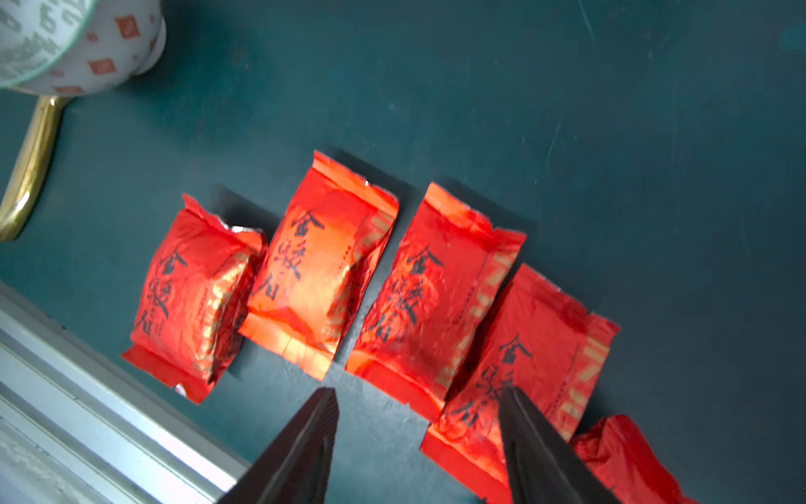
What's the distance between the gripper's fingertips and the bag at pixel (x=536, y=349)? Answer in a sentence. The distance from the fingertips to the bag at pixel (x=536, y=349) is 7.3 centimeters.
